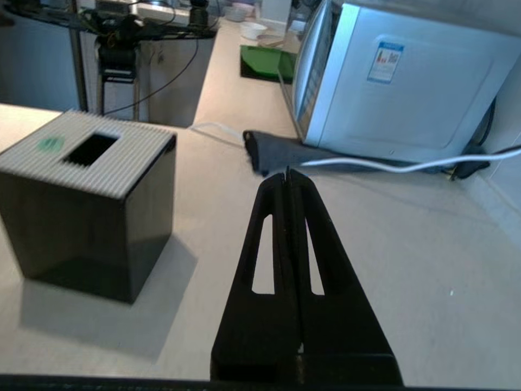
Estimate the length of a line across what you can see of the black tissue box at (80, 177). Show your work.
Physical size ≈ 18.6 cm
Endpoints: (62, 286), (91, 115)
Size in pixels = √((91 − 62)² + (286 − 115)²) = 173 px
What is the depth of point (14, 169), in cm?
29.6
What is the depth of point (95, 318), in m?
0.36
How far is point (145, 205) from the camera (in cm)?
34.5
